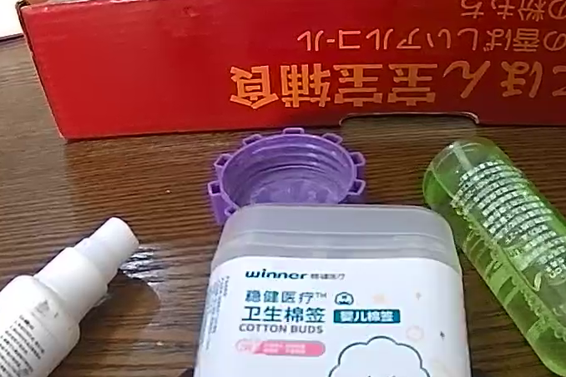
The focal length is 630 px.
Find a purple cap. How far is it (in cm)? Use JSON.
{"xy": [288, 178], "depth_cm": 22.7}
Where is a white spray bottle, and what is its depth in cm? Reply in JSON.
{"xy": [14, 332], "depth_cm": 16.0}
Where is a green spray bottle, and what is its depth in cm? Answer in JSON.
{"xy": [540, 258], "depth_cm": 17.0}
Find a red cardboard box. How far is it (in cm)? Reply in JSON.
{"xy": [389, 65], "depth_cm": 24.6}
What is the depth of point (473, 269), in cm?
20.7
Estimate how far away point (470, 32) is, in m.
0.23
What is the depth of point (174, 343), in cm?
18.9
